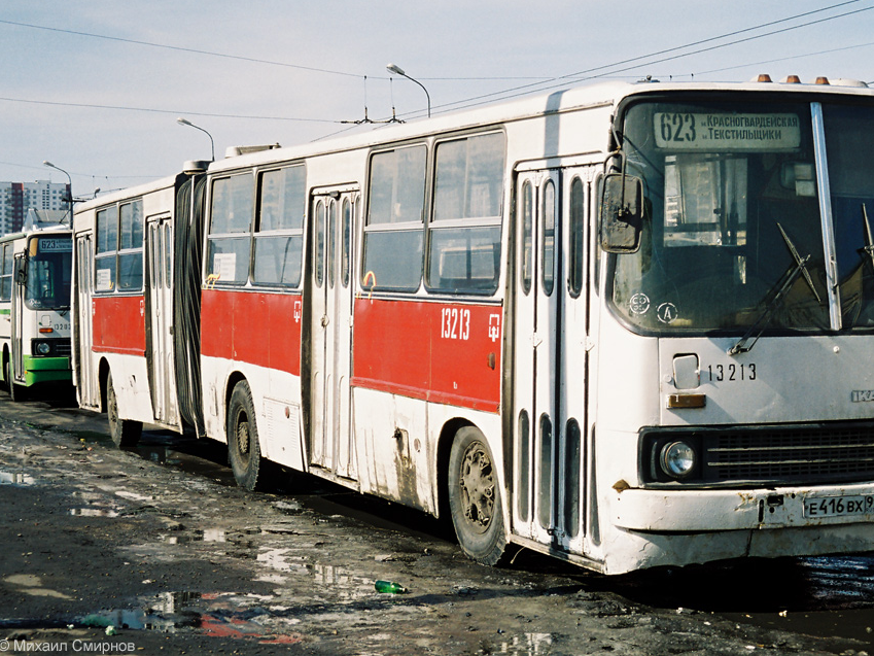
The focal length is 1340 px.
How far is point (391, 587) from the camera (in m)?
8.164
